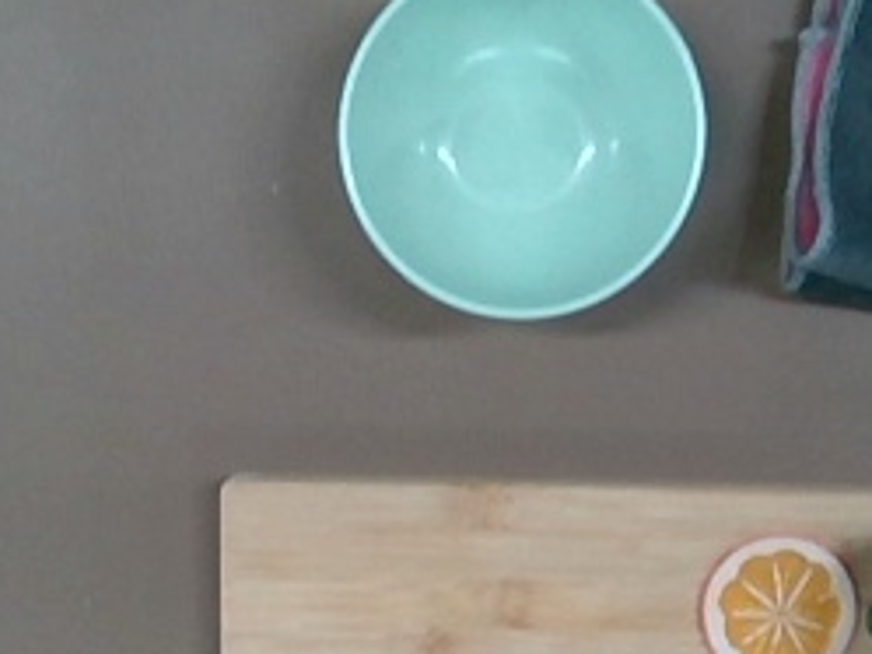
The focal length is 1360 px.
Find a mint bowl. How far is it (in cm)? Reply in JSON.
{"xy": [520, 113], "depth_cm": 48.1}
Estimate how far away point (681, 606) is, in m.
0.506
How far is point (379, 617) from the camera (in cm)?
50.9
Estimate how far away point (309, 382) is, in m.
0.510
